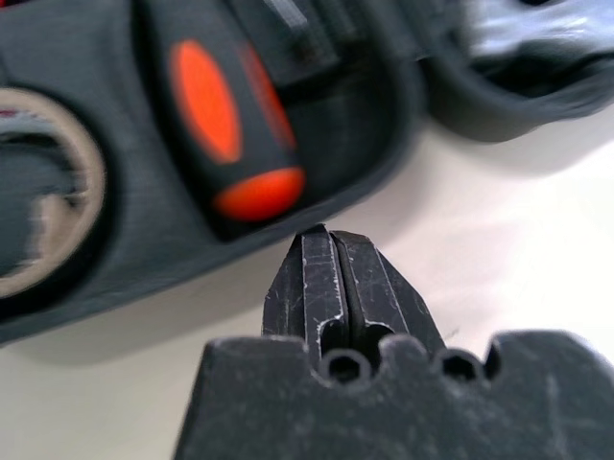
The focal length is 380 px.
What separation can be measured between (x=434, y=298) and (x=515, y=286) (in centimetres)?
2.7

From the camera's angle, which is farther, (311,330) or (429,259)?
(429,259)

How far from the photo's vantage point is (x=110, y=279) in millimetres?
96

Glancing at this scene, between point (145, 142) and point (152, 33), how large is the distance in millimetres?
30

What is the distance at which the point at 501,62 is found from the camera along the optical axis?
11.4 centimetres

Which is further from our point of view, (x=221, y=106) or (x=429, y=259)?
(x=429, y=259)

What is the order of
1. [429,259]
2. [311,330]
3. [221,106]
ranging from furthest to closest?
[429,259], [221,106], [311,330]

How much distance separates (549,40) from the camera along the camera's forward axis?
0.12 metres

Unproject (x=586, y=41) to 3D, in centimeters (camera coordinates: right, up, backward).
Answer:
(8.6, 5.6, -11.5)

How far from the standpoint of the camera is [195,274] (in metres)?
0.09

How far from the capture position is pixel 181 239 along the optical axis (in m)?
0.10

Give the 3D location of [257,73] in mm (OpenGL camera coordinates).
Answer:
(-12, 43, -105)

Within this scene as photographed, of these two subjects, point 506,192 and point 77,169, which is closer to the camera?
point 77,169

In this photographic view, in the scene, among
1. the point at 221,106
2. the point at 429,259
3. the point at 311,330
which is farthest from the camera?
the point at 429,259

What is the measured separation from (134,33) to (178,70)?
0.02 metres

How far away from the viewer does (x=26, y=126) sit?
0.335 feet

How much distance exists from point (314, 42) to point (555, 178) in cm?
9.2

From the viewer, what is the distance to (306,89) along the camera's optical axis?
0.12 meters

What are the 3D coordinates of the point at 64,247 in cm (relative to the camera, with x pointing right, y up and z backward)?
(-6.0, -0.5, -9.6)

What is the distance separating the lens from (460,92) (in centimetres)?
10.8

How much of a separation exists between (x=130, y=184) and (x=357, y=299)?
0.07 m

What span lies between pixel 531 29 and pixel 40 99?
14.3cm

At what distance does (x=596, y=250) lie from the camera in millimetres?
124
